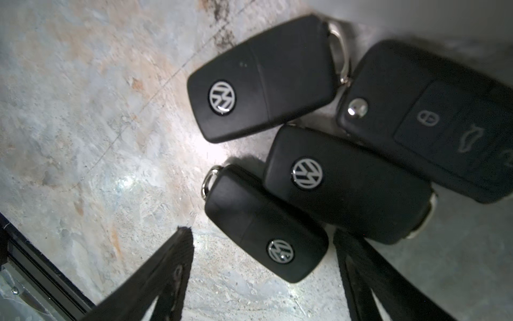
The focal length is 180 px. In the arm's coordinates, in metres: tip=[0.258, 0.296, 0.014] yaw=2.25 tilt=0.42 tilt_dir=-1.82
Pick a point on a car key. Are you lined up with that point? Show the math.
Car key: at (267, 225)
Where the gripper would land: (259, 262)
Gap right in the picture ≈ 0.005 m
Gap up in the picture ≈ 0.023 m
Picture right, in the arm's axes = (cos(yaw), sin(yaw)) = (cos(2.25), sin(2.25)) = (-0.628, 0.778)
Picture up, in the arm's axes = (-sin(yaw), cos(yaw)) = (-0.778, -0.628)
Move = gap right · picture right + gap up · picture up = 0.005 · (-0.628, 0.778) + 0.023 · (-0.778, -0.628) = (-0.021, -0.011) m
New position = tip + move = (0.258, 0.296) + (-0.021, -0.011) = (0.237, 0.285) m
Distance to move = √((-0.021)² + (-0.011)²) = 0.024 m
Lined up (within 0.02 m)? 0.024 ≥ 0.02, so no
